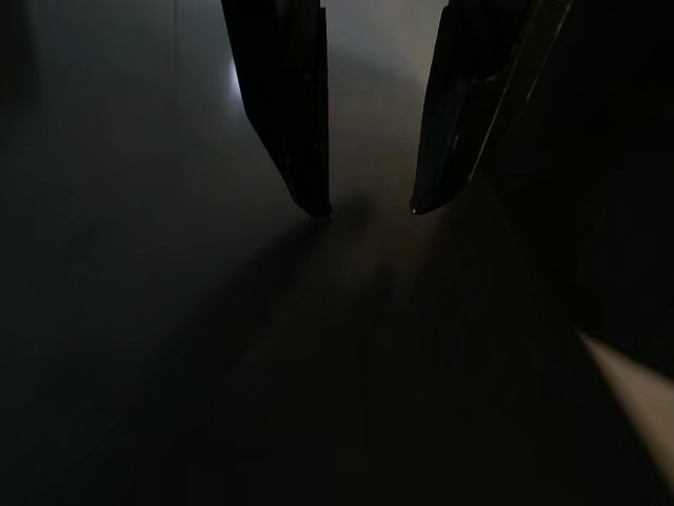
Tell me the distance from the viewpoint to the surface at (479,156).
7.7 centimeters
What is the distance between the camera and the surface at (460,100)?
6.9 centimeters
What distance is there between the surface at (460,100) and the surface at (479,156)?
1.2 centimeters
